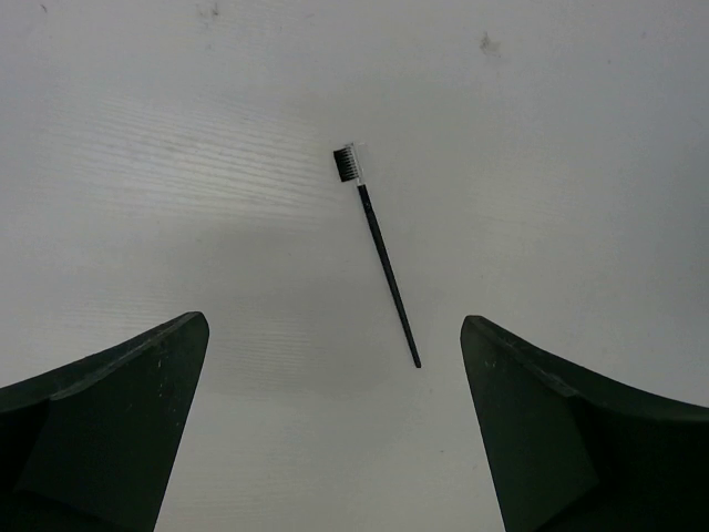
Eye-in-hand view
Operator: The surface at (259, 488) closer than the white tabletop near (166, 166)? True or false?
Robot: false
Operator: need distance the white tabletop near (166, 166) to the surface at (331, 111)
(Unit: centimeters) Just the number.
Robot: 11.3
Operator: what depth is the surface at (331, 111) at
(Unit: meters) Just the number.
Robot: 0.291
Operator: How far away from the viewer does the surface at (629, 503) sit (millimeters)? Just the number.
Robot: 64
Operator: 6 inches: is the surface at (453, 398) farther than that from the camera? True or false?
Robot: true
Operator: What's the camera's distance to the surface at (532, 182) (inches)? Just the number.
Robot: 13.2
